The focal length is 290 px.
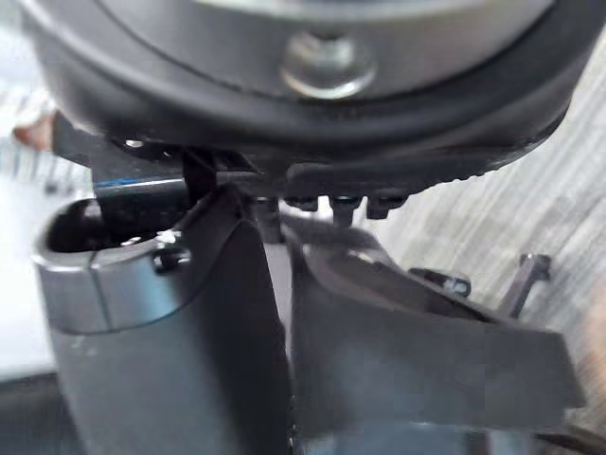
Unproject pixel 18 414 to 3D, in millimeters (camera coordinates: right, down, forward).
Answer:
(-140, 88, 132)

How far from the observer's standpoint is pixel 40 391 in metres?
0.145

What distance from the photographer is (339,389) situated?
0.079 meters

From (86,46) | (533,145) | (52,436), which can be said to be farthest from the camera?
(52,436)

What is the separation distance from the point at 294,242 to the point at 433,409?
0.068m

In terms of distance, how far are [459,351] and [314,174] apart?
0.068 m

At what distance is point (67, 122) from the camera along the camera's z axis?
0.148 metres

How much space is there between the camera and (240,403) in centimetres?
6.3

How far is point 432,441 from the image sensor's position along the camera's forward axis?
0.107 meters

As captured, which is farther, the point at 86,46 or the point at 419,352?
the point at 419,352

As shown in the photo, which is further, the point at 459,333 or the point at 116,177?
the point at 459,333

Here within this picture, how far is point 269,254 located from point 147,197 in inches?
1.85

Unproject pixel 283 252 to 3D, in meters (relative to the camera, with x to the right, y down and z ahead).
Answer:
(-0.009, 0.008, 0.105)

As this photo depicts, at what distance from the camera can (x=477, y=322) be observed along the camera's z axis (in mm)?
92

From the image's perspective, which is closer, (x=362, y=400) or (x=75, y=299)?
(x=75, y=299)

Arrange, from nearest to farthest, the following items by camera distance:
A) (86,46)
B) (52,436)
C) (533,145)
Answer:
1. (86,46)
2. (533,145)
3. (52,436)

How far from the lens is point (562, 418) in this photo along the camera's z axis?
0.084 metres

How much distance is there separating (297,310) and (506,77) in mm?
76

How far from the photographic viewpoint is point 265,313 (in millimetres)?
77

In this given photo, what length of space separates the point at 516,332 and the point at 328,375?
2.49 inches

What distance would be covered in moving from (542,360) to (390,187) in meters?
0.075

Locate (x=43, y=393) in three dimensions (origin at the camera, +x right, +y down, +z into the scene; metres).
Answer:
(-0.136, 0.083, 0.144)

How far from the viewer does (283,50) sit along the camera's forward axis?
46 mm
